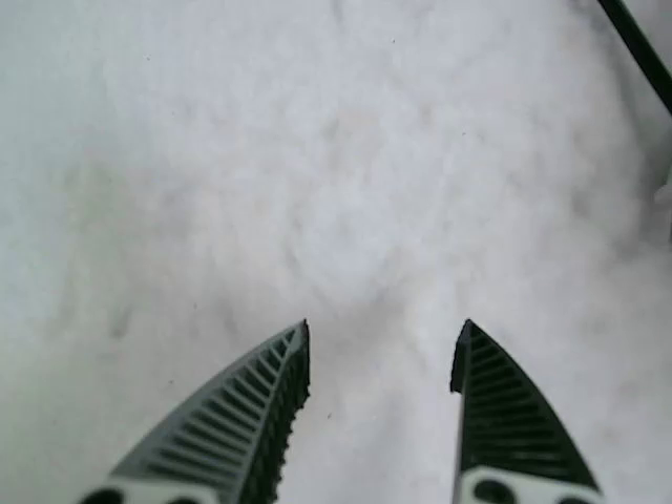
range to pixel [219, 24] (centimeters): 15.2
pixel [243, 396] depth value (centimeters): 9.4
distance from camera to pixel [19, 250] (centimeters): 15.9
